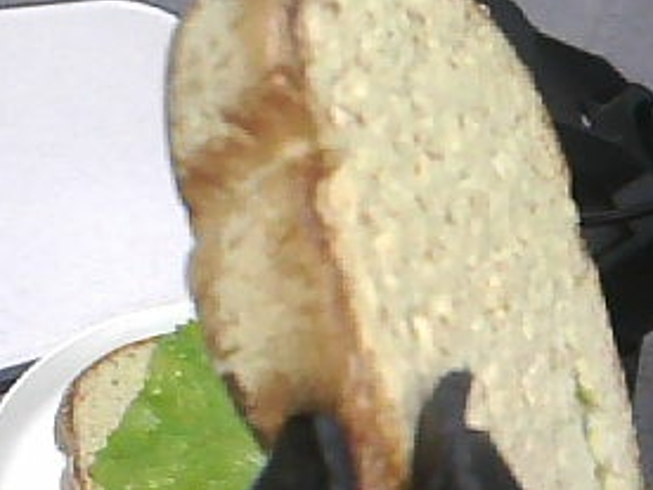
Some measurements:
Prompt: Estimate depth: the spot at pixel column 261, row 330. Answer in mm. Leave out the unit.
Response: 121

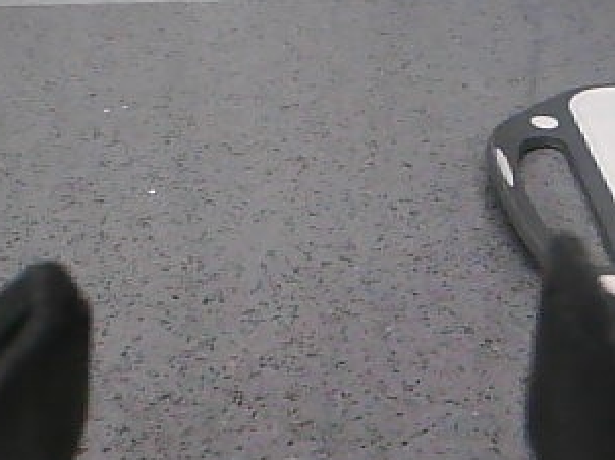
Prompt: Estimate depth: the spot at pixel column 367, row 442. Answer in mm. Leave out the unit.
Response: 372

